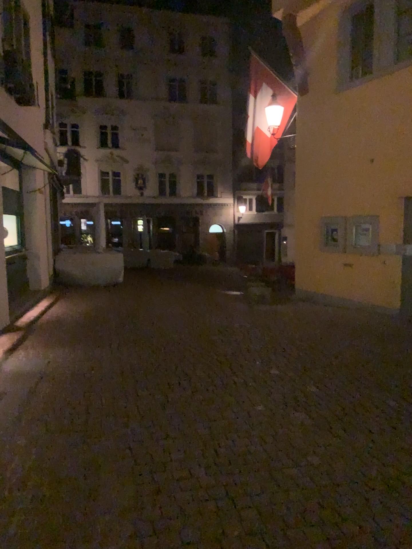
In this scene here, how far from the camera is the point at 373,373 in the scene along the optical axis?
470cm

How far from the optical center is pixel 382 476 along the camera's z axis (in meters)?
2.75

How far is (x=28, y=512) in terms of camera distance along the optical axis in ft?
7.76

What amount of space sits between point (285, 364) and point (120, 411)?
6.63ft

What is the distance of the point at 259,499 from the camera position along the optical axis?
2.51 meters

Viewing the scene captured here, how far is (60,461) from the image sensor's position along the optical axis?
2.87 meters

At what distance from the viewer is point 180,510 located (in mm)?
2416

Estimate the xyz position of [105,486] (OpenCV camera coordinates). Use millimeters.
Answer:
(-574, 1255, 2621)

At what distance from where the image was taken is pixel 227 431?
11.0ft

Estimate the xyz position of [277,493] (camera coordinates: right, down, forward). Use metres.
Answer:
(0.40, 1.27, 2.57)

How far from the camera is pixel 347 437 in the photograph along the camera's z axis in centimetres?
325

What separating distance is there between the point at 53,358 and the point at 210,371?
173cm

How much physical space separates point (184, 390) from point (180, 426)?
0.77 m

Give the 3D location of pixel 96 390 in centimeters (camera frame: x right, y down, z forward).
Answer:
(-98, 110, 412)

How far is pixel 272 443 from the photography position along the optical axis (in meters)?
3.16
